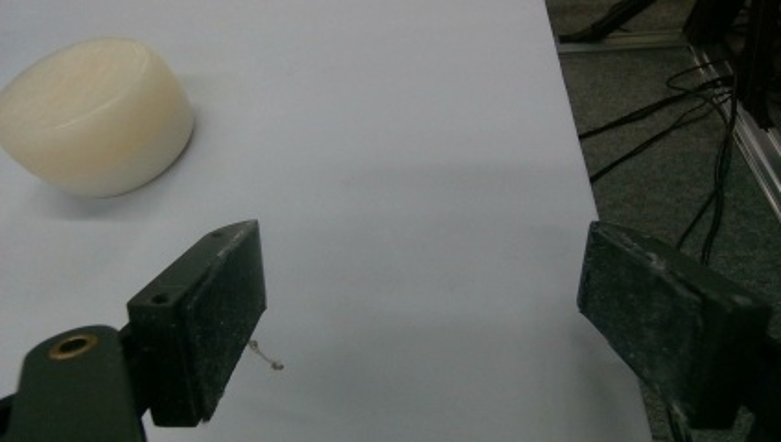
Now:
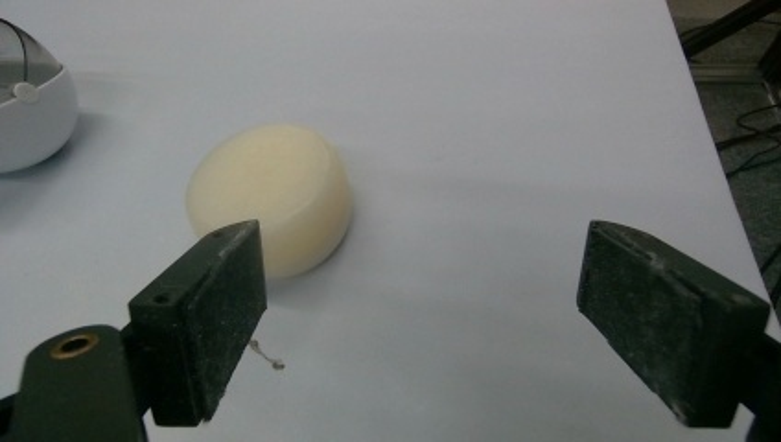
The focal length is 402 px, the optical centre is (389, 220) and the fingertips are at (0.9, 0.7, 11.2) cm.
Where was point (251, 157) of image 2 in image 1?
[65, 68]
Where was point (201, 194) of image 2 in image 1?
[4, 107]
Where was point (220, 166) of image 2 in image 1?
[30, 80]
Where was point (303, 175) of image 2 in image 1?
[115, 79]
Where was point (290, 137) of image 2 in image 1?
[110, 46]
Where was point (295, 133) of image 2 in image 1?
[118, 43]
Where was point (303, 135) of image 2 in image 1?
[125, 44]
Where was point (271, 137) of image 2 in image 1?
[91, 48]
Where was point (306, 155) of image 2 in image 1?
[123, 61]
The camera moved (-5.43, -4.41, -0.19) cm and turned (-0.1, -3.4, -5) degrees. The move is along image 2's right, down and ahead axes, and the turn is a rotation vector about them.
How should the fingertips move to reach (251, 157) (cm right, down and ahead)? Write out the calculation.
Same point in image 1: (65, 68)
Lens distortion: small
With the camera's turn undone = (65, 68) rotated by (0.1, 3.4, 5) degrees = (116, 48)
Parallax in x = 116 - 251 = -135 px
Pixels from centre = 116 - 389 = -273 px
Depth = (focal length × move right - pixels from centre × move ahead) / parallax = (402 × (-5.43) - (-273) × (-0.19)) / (-135) = (-2182.86 - 51.87) / (-135) = -2234.73 / (-135) = 16.6 cm
Right of the camera = (x - centre x) × depth / focal length = (251 - 389) × 16.6 / 402 = -5.7 cm
Down from the camera = (y - centre y) × depth / focal length = (157 - 220) × 16.6 / 402 = -2.6 cm
From the fingertips = (right, down, depth) - fingertips = (-5.7, -2.6, 16.6) - (0.9, 0.7, 11.2) = (-6.6, -3.3, 5.4) cm
Between the fingers? no
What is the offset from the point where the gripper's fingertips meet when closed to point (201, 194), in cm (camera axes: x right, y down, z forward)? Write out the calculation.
Same point in image 1: (4, 107)
Lens distortion: small
With the camera's turn undone = (4, 107) rotated by (0.1, 3.4, 5) degrees = (58, 82)
Parallax in x = 58 - 201 = -143 px
Pixels from centre = 58 - 389 = -331 px
Depth = (focal length × move right - pixels from centre × move ahead) / parallax = (402 × (-5.43) - (-331) × (-0.19)) / (-143) = (-2182.86 - 62.89) / (-143) = -2245.75 / (-143) = 15.7 cm
Right of the camera = (x - centre x) × depth / focal length = (201 - 389) × 15.7 / 402 = -7.3 cm
Down from the camera = (y - centre y) × depth / focal length = (194 - 220) × 15.7 / 402 = -1.0 cm
From the fingertips = (right, down, depth) - fingertips = (-7.3, -1.0, 15.7) - (0.9, 0.7, 11.2) = (-8.2, -1.7, 4.5) cm
Between the fingers? no
